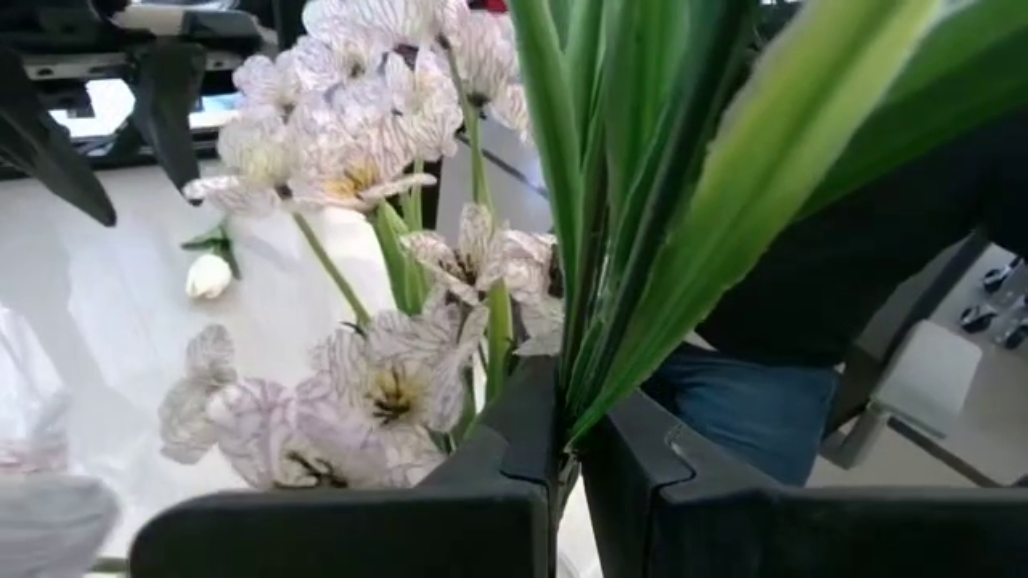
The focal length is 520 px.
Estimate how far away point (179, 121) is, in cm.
27.8
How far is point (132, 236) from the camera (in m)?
0.538
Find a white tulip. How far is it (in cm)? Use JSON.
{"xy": [209, 278], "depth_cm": 47.8}
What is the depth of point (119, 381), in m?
0.395
